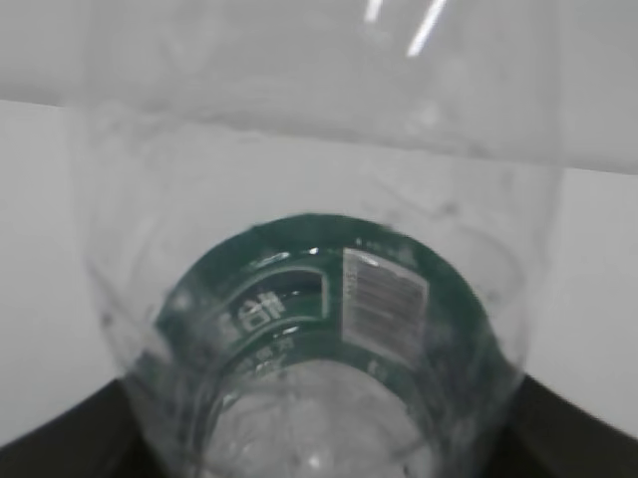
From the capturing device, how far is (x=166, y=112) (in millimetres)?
358

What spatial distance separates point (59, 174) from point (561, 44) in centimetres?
34.1

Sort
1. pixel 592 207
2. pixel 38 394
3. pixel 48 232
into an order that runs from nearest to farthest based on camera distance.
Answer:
pixel 38 394, pixel 48 232, pixel 592 207

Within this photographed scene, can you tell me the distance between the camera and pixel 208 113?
1.187 feet

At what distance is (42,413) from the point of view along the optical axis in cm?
17.3

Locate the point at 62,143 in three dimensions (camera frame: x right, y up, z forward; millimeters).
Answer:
(-173, 51, 329)

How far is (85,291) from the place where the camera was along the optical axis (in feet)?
0.731

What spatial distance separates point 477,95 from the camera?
0.360 meters

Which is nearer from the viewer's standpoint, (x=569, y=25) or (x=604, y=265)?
(x=604, y=265)

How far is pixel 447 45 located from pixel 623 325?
0.704 feet

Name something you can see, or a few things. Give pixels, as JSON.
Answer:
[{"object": "dark green label band", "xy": [329, 289]}]

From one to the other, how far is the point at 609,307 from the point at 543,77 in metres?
0.184

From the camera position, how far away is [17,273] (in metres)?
0.228

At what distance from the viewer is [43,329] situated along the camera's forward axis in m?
0.204

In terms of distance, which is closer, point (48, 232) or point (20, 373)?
point (20, 373)

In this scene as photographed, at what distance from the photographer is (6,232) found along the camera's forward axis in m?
0.251

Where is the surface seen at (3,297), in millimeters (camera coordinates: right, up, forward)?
(-139, -33, 216)

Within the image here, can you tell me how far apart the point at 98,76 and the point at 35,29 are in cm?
6.3
